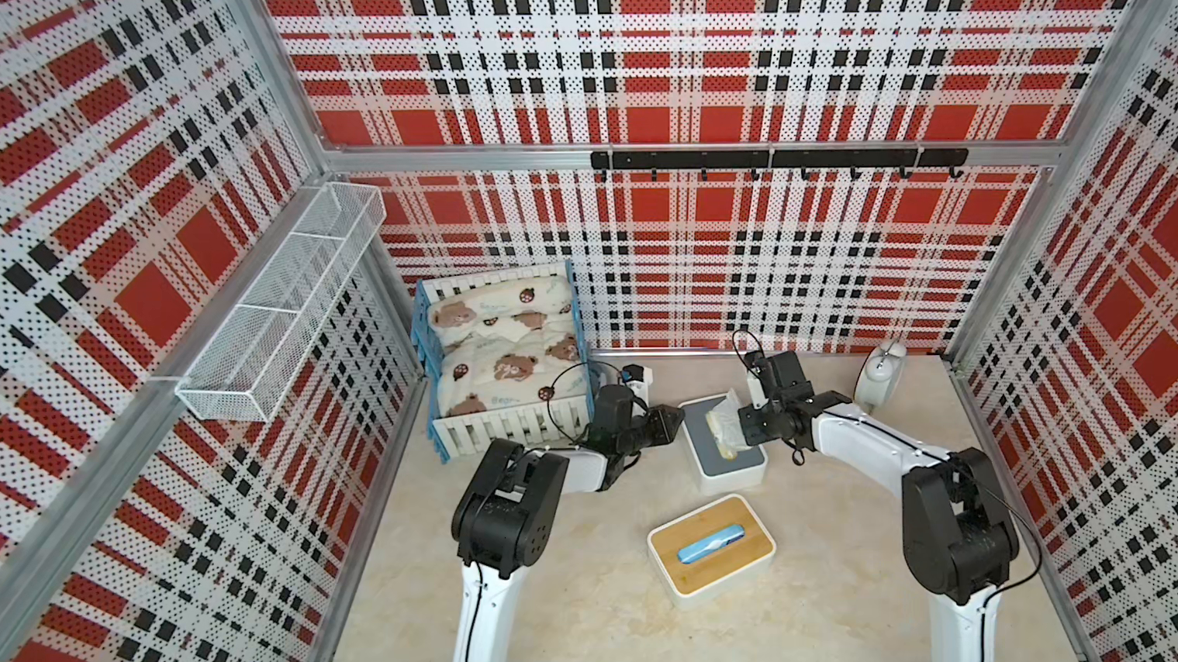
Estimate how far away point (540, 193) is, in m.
0.99
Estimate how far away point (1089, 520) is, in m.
0.90
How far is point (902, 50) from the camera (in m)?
0.82
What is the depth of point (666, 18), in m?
0.78
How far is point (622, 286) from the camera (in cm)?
117.4
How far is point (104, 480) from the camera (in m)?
0.54
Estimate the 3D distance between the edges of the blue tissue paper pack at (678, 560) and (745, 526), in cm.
12.1
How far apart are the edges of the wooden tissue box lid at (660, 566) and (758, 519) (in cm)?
17.6
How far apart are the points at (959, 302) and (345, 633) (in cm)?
127.5
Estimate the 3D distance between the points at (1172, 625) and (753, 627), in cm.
55.5
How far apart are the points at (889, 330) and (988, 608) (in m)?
0.77
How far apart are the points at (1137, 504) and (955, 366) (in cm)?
50.3
